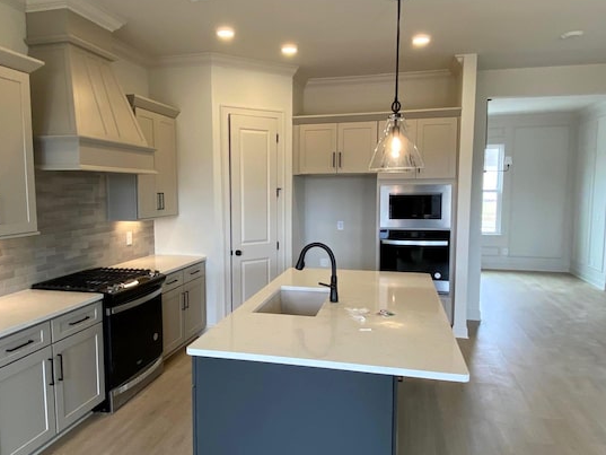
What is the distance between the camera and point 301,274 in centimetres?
338

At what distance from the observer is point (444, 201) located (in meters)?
4.68

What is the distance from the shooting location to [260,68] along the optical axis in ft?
15.1

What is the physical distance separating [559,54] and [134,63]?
166 inches

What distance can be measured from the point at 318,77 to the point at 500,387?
3759 millimetres

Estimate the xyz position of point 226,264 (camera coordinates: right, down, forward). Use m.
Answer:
(-0.80, 0.39, 4.51)

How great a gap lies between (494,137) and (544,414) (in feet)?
21.0

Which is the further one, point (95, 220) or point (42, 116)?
point (95, 220)

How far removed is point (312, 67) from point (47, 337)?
367cm

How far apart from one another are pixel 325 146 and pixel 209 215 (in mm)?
1512

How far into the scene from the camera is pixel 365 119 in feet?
15.9

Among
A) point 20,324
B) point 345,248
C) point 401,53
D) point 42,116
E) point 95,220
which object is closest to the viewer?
point 20,324

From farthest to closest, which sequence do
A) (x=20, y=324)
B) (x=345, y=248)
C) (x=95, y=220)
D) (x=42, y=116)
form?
(x=345, y=248) → (x=95, y=220) → (x=42, y=116) → (x=20, y=324)

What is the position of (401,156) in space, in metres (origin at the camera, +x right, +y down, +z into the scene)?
(0.59, -0.43, 2.69)

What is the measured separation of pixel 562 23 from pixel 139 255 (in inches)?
167

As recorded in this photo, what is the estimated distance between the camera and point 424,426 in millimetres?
2990

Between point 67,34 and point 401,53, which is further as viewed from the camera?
point 401,53

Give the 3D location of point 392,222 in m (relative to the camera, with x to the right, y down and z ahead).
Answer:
(0.96, -0.05, 4.78)

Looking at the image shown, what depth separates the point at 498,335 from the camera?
16.0ft

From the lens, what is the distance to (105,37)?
131 inches

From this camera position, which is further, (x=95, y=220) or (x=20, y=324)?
(x=95, y=220)

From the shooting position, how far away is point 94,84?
3089mm

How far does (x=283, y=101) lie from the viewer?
15.7 ft
